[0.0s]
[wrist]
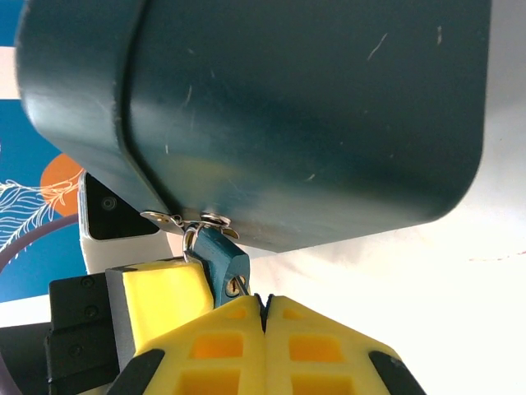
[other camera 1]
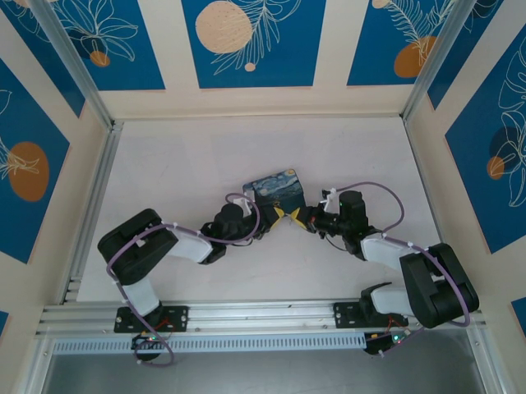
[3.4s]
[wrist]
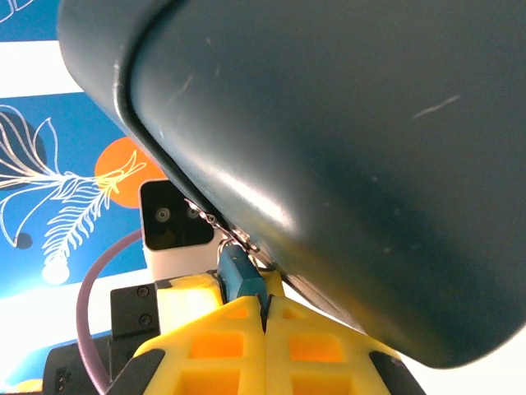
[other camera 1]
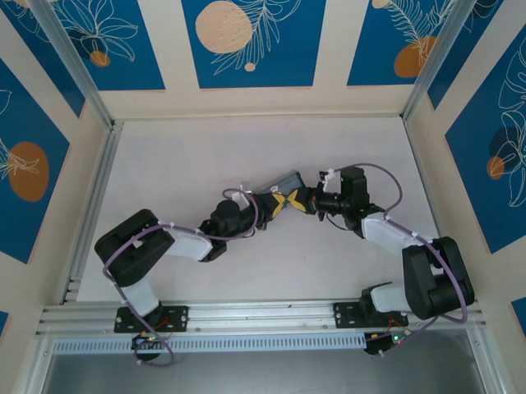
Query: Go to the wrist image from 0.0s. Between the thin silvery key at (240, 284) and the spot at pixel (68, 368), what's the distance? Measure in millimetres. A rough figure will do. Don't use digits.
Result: One hundred one millimetres.
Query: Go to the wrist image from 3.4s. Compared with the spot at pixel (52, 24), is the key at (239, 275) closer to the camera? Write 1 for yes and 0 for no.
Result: 1
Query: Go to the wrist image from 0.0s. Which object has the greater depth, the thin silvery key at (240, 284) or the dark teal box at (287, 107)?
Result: The thin silvery key.
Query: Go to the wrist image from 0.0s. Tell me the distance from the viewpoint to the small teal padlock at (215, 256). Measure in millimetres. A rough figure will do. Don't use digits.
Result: One hundred twelve millimetres.
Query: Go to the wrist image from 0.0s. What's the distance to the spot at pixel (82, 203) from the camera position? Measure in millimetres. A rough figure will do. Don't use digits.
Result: One hundred seventy-three millimetres.
